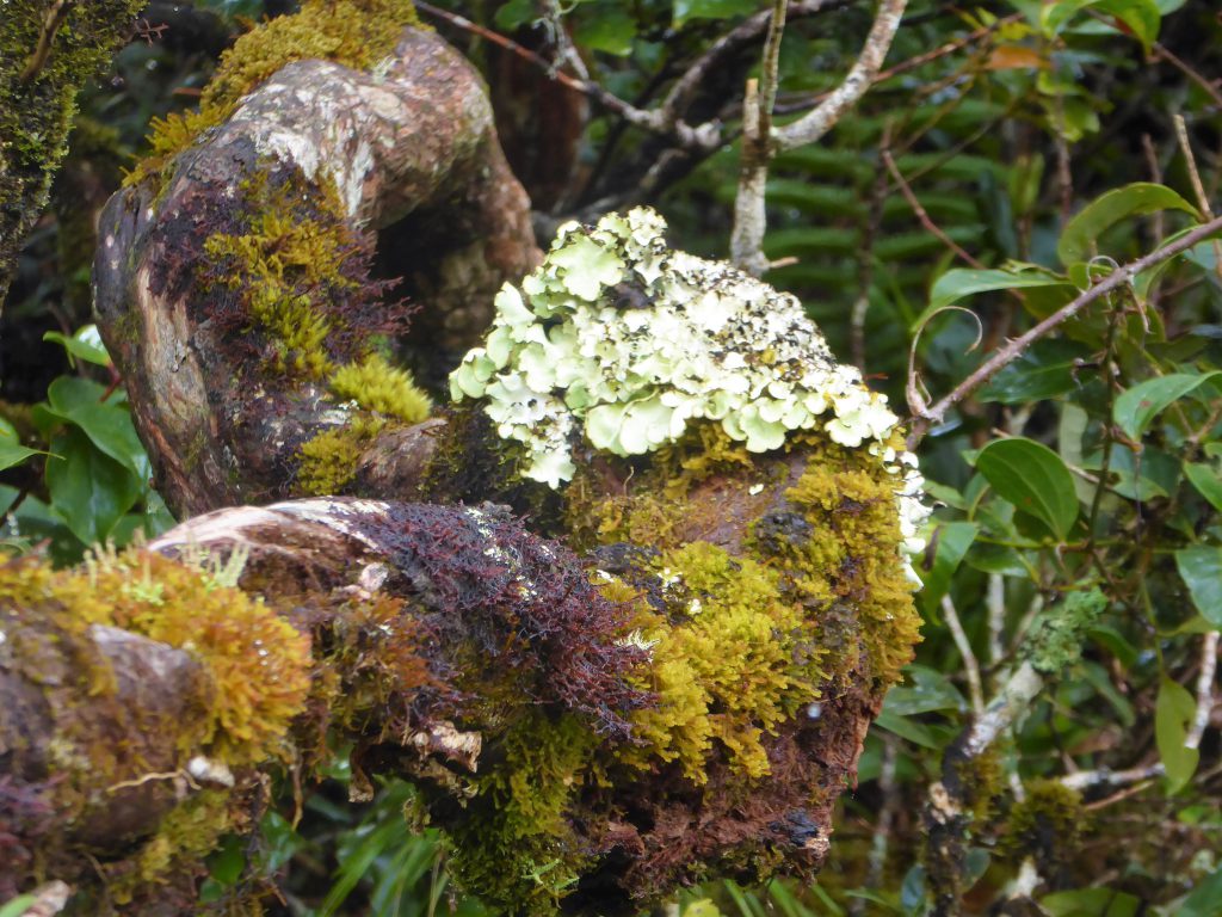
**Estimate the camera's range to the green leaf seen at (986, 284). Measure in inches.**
approximately 28.2 inches

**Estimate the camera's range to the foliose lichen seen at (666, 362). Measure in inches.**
approximately 23.3 inches

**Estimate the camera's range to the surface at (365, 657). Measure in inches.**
approximately 17.9 inches

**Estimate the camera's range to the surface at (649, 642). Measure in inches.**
approximately 20.3 inches

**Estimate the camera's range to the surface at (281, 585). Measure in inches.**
approximately 18.2 inches

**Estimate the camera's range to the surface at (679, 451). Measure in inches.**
approximately 23.7 inches

